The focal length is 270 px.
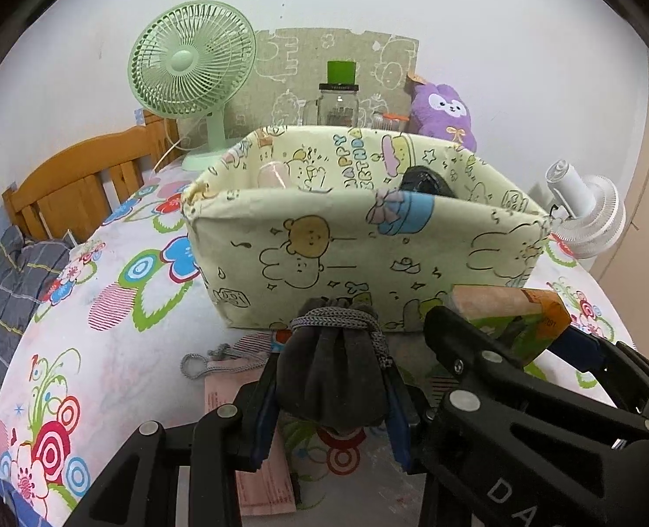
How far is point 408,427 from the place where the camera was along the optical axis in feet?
0.203

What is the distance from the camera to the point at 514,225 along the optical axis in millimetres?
107

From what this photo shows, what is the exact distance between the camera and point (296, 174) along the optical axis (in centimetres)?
24.3

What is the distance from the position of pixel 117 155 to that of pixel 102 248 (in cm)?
46.5

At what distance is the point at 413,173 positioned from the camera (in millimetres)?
221

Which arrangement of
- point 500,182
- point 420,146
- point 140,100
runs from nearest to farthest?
1. point 500,182
2. point 420,146
3. point 140,100

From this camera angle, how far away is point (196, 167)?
1.446ft

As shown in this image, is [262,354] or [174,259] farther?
[174,259]

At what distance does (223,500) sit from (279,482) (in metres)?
0.074

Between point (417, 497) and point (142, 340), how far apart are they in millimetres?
204

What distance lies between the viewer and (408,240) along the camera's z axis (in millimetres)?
118

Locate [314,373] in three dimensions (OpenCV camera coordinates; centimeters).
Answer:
(-0.4, 4.0, 9.3)

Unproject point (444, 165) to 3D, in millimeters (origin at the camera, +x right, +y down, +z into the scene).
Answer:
(116, -99, 232)

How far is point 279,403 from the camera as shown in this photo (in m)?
0.088

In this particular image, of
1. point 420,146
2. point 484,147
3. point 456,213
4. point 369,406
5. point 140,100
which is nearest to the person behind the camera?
point 369,406

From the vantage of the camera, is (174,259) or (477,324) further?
(174,259)

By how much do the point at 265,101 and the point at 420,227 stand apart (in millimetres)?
577

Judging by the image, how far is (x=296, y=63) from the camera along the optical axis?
1.555ft

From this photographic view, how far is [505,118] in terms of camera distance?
0.526 m

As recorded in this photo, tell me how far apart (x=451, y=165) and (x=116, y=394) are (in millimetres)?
335

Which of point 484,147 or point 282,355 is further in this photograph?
point 484,147

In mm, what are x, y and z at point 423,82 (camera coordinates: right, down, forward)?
(216, -417, 476)

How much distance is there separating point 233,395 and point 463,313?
12.8 cm
